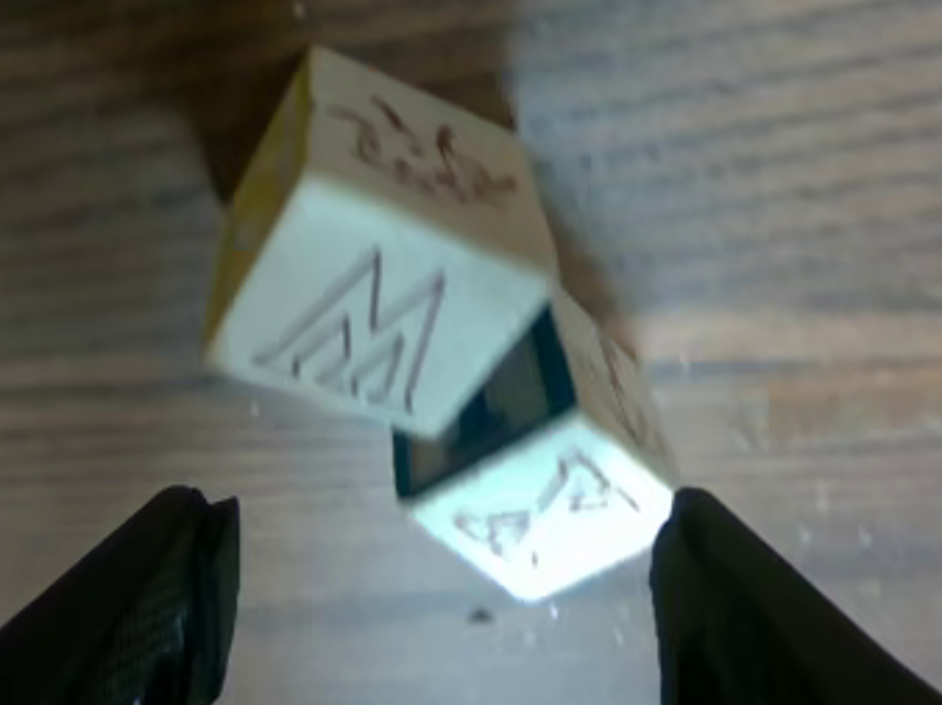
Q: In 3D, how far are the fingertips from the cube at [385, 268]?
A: It measures 0.029 metres.
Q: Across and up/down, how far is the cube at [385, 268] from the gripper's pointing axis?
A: You'd move 0.002 metres left and 0.026 metres up.
